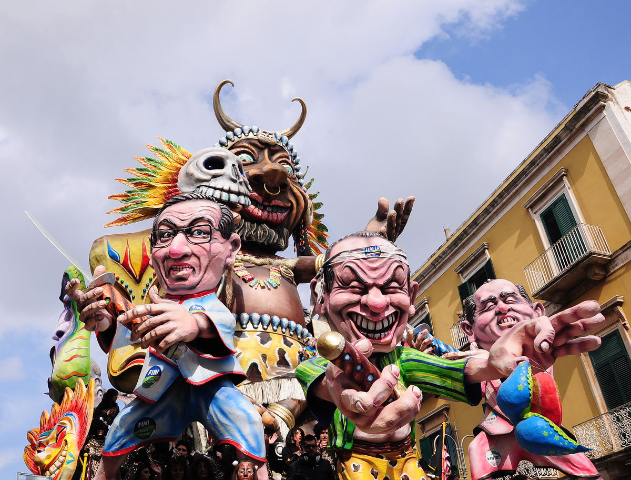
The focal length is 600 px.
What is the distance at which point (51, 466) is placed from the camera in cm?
400

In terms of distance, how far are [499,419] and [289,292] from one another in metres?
1.93

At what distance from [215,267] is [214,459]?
1.14 meters

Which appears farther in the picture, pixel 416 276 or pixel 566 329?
pixel 416 276

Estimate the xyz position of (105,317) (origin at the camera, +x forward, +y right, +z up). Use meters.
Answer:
(3.78, -1.33, -0.49)

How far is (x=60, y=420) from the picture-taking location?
13.9ft

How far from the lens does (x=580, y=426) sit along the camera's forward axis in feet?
32.8

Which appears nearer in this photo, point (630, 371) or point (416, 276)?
point (630, 371)

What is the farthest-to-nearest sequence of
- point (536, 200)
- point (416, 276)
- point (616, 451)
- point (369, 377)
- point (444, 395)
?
point (416, 276) → point (536, 200) → point (616, 451) → point (444, 395) → point (369, 377)

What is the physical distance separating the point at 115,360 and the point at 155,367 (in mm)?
1190

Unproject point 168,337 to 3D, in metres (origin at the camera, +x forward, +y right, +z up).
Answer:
(3.03, -0.74, -0.49)

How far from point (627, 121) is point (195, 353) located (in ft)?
32.5

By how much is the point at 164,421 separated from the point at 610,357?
30.0 feet

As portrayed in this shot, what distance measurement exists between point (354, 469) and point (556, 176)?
33.3 ft

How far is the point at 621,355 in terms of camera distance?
33.1ft

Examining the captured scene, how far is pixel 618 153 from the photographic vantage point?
10.6m

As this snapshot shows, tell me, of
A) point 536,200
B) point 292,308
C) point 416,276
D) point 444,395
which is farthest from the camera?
point 416,276

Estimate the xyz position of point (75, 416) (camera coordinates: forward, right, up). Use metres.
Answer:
(4.19, -1.68, -1.23)

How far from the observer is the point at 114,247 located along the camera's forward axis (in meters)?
5.03

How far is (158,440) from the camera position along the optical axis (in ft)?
11.1

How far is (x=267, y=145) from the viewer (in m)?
5.54

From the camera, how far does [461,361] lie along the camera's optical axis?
3309 millimetres

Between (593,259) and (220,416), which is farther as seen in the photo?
(593,259)
